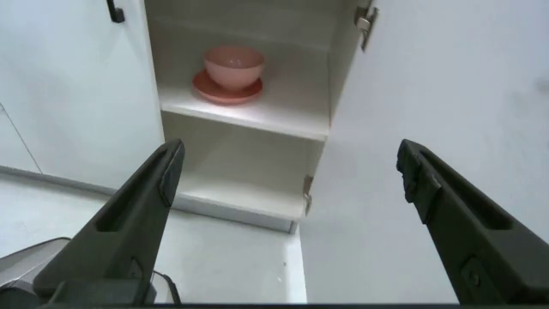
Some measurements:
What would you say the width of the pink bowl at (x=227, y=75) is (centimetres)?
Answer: 12.6 centimetres.
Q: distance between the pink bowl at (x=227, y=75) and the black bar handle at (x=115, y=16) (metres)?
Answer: 0.227 metres.
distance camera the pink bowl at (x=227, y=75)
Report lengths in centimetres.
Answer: 60.1 centimetres.
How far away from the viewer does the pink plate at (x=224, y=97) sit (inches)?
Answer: 23.7 inches.
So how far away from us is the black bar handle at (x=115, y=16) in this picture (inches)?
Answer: 17.5 inches.
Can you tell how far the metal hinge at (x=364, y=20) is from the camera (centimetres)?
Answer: 40.6 centimetres.
